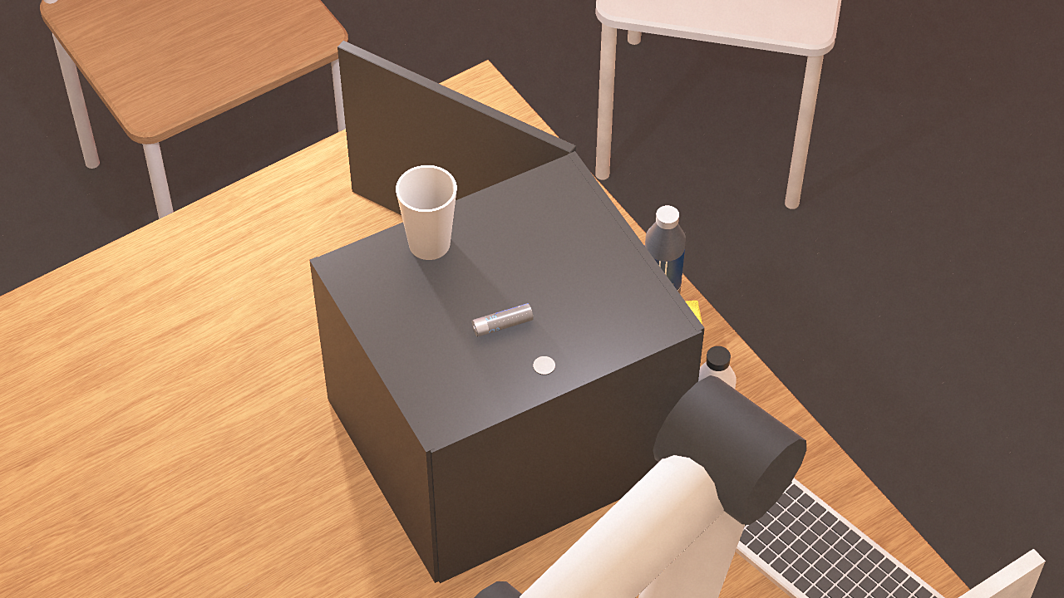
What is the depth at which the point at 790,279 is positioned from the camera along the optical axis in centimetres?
399.2

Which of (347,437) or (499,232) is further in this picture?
(347,437)

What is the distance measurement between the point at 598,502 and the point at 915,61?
1.997 m

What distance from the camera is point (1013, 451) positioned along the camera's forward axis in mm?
3757

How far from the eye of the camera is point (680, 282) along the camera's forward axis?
283.4 centimetres

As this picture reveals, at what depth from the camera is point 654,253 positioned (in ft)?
9.076

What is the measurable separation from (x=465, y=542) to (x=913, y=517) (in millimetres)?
1363

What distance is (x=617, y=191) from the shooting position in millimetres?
4124

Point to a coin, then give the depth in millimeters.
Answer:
[544, 365], 2419 millimeters

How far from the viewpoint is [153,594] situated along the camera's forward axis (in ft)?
8.454

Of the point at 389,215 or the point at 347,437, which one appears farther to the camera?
the point at 389,215

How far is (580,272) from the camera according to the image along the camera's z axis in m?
2.506

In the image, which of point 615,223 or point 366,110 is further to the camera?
point 366,110

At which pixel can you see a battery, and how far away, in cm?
[502,320], 243.8 cm

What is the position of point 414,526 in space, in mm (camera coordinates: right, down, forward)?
(-145, 282, 2568)

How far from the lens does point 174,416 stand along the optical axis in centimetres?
273.7

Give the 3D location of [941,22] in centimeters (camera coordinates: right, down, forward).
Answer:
(86.8, -58.6, 440.9)

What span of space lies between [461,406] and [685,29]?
5.069ft

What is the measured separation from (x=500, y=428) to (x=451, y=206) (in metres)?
0.272
